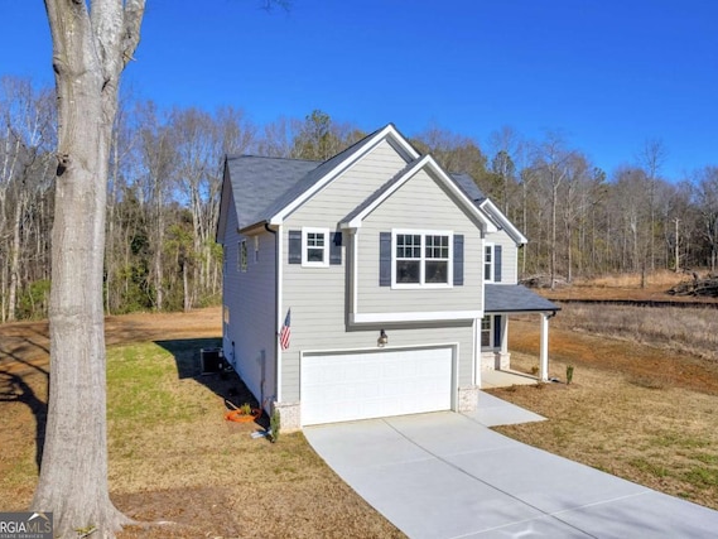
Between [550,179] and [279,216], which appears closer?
[279,216]

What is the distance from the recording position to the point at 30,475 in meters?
8.55

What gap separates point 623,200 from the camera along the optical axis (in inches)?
2125

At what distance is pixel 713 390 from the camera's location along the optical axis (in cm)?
1434

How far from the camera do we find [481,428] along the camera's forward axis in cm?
1109

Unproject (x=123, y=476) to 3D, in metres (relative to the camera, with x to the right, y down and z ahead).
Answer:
(-4.01, 3.52, 8.50)

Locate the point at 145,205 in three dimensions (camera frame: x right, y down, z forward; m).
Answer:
(-15.50, -4.69, 36.32)

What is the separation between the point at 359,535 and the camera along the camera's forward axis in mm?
6379

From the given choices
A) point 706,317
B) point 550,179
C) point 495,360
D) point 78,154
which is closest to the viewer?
point 78,154

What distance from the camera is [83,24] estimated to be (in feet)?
19.2

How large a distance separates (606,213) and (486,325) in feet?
148

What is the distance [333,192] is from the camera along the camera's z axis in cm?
1130

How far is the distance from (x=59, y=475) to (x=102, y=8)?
19.1 feet

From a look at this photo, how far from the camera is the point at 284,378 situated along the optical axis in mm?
10838

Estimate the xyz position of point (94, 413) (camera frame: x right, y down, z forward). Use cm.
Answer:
(-325, 177, 615)

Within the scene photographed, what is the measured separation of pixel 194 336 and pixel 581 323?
18962 millimetres

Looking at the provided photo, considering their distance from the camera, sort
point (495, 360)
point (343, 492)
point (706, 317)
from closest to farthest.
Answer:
1. point (343, 492)
2. point (495, 360)
3. point (706, 317)

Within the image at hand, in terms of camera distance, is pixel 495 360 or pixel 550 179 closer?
pixel 495 360

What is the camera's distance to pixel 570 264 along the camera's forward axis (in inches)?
1847

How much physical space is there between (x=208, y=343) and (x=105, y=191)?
14805mm

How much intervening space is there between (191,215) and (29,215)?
419 inches

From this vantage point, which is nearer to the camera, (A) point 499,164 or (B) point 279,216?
(B) point 279,216

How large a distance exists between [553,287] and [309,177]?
32.9 metres
